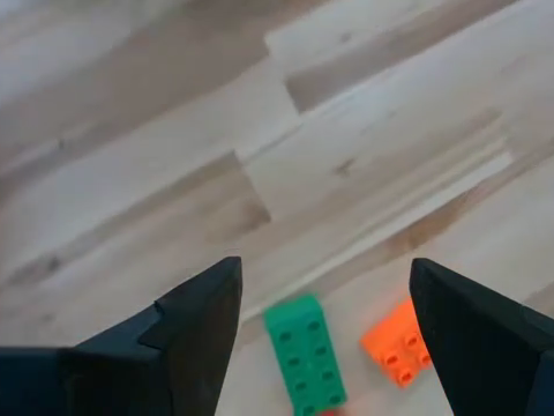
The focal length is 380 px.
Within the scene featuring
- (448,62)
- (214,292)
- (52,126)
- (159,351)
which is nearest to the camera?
(159,351)

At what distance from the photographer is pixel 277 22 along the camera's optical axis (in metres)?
0.199

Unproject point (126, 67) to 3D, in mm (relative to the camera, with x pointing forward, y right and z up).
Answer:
(193, -76, 71)

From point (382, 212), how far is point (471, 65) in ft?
0.339

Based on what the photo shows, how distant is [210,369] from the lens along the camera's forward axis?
0.253 ft

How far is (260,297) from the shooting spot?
0.228 meters

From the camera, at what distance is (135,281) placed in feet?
0.704

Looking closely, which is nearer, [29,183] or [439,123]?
[29,183]

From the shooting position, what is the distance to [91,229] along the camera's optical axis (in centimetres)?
20.5

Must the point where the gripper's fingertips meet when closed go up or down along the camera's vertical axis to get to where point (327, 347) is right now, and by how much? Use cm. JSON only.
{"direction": "down", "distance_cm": 5.9}

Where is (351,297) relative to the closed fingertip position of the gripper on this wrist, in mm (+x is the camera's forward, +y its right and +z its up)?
(128, 31, -37)

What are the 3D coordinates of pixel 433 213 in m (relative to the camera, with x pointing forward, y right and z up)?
(0.234, 0.101, -0.003)

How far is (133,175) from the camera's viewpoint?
20.3cm

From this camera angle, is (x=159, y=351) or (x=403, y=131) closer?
(x=159, y=351)

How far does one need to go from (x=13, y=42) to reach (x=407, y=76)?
20.4 cm

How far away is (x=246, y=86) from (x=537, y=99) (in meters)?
0.185

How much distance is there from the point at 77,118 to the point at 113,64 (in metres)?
0.033

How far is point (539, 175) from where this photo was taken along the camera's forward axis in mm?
240

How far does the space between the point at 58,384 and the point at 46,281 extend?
20.1cm

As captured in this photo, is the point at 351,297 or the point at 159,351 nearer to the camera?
the point at 159,351

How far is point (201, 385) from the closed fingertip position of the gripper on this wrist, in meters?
0.050

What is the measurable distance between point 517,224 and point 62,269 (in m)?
0.283

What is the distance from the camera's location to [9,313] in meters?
0.207

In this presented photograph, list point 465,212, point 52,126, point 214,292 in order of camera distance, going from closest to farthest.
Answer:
1. point 214,292
2. point 52,126
3. point 465,212

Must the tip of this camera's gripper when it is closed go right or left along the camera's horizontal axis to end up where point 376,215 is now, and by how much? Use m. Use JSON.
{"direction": "right", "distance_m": 0.045}

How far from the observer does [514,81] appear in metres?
0.224

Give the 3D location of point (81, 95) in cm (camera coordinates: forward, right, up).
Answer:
(19.2, -9.7, 5.6)
